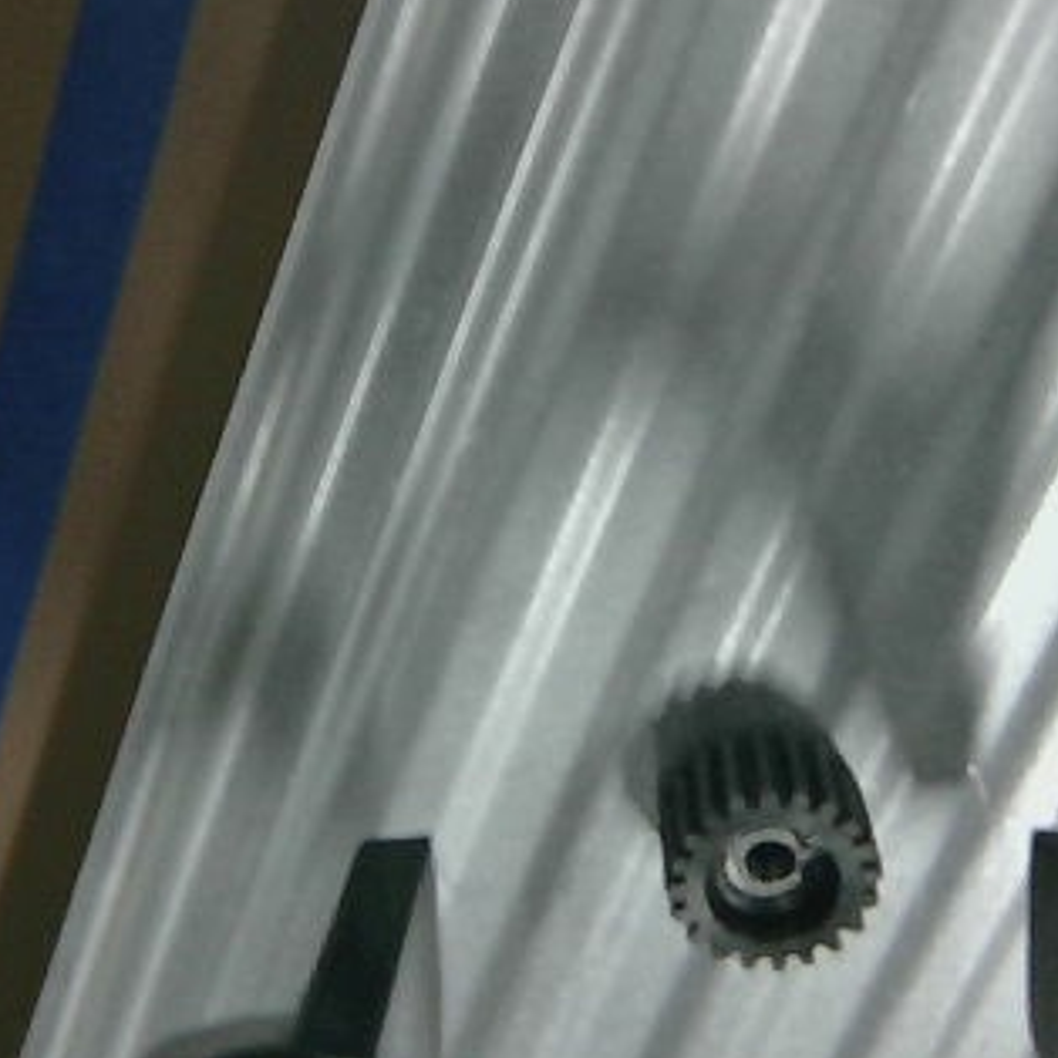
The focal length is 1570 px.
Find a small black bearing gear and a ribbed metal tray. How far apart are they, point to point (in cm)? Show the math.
Small black bearing gear: at (766, 837), depth ≈ 15.6 cm
Ribbed metal tray: at (1022, 38), depth ≈ 14.1 cm
Offset in the image plane ≈ 8.0 cm
Depth offset = 15.6 - 14.1 = 1.5 cm
Total distance = √(offset in the image plane² + depth offset²) = √(8.0² + 1.5²) = 8.1 cm
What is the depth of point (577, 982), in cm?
17.2
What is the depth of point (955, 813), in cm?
16.5
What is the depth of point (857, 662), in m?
0.160
